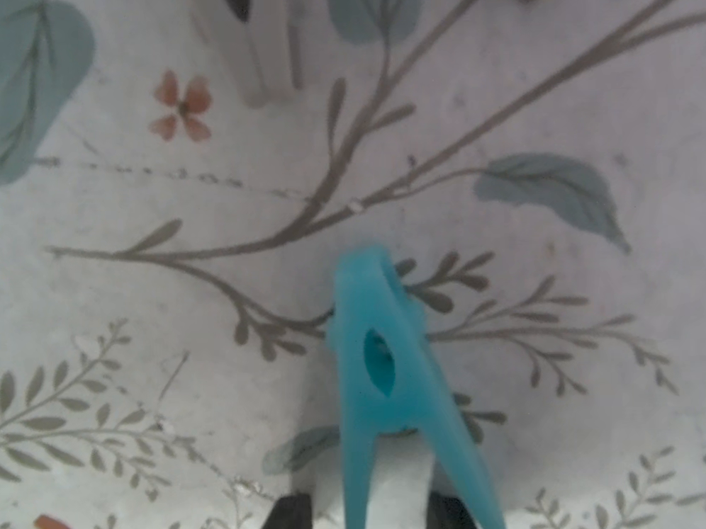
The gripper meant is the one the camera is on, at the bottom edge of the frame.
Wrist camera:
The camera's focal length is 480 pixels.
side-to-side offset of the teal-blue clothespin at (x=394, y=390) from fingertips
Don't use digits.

right: four millimetres

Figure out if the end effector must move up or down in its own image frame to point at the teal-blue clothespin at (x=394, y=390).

up

